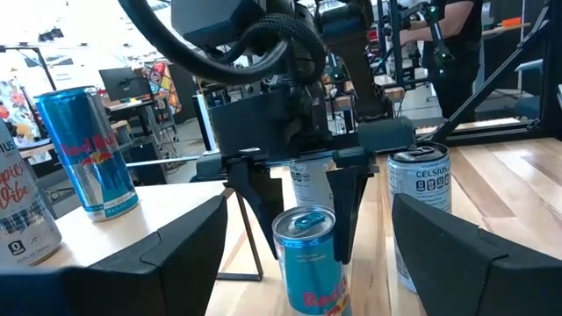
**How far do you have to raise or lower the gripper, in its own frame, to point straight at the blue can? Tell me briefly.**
Approximately 8 cm down.

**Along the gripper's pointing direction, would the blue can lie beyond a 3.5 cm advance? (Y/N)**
Y

